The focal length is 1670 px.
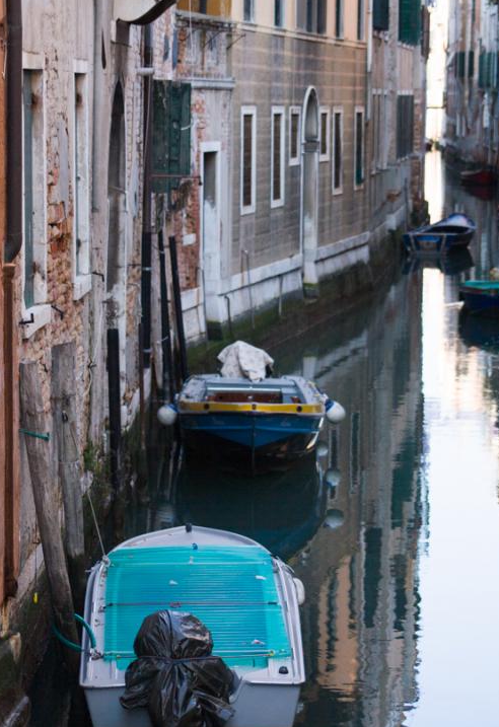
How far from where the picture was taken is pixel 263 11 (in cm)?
2168

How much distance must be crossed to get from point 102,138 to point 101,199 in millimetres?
453

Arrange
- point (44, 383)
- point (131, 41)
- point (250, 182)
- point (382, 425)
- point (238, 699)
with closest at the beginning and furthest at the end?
point (238, 699), point (44, 383), point (131, 41), point (382, 425), point (250, 182)

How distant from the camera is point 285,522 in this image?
14004 mm

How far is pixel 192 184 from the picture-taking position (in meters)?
18.6

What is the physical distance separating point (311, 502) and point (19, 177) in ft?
22.6

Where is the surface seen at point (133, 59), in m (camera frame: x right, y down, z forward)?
(-1.01, -2.64, 14.46)

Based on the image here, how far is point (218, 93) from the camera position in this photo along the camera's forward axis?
64.2 feet

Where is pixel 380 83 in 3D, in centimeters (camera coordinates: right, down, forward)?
(264, -562, 3344)

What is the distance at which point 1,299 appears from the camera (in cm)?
816

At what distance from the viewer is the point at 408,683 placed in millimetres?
9866

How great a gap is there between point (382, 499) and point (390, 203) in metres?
21.4

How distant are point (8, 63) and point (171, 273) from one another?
333 inches

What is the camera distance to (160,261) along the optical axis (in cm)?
1615

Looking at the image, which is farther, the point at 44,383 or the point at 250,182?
the point at 250,182

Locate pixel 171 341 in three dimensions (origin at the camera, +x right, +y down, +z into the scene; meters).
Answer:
(-0.79, -0.23, 16.88)

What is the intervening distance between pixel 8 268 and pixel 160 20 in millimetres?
8429

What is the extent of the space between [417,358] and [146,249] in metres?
8.17

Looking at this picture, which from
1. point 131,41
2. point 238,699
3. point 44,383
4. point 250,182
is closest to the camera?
point 238,699

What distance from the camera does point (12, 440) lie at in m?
8.43

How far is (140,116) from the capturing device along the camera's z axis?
15140 mm

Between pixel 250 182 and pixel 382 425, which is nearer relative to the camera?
pixel 382 425

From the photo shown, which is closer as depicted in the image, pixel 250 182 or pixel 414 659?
pixel 414 659
